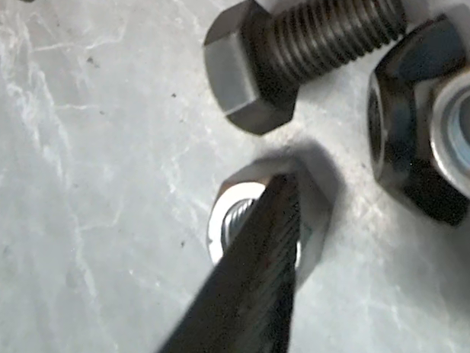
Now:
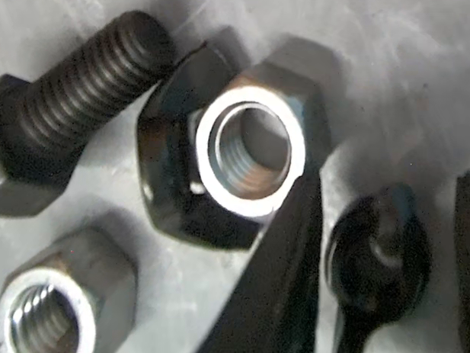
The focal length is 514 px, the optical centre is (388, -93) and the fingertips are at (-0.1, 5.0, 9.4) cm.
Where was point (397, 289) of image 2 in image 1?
out of view
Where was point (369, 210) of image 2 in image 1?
out of view
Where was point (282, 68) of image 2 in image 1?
out of view
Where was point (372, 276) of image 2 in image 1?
out of view
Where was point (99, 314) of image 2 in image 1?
[304, 242]
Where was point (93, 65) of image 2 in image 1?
[345, 11]
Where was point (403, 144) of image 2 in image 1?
out of view
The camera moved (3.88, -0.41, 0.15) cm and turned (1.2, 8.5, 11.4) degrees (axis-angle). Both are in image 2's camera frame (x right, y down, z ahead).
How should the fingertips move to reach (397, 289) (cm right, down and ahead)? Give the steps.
Same point in image 1: out of view, so can't triangulate
Estimated depth ≈ 9.4 cm
Right of the camera ≈ 0.2 cm
Down from the camera ≈ 6.6 cm
From the fingertips = (right, down, depth) − fingertips = (0.2, 6.6, 9.4) − (-0.1, 5.0, 9.4) = (0.3, 1.6, 0.0) cm
Between the fingers? maybe
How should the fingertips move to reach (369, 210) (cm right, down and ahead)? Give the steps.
Same point in image 1: out of view, so can't triangulate
Estimated depth ≈ 9.6 cm
Right of the camera ≈ -0.3 cm
Down from the camera ≈ 5.3 cm
From the fingertips = (right, down, depth) − fingertips = (-0.3, 5.3, 9.6) − (-0.1, 5.0, 9.4) = (-0.2, 0.3, 0.2) cm
Between the fingers? yes
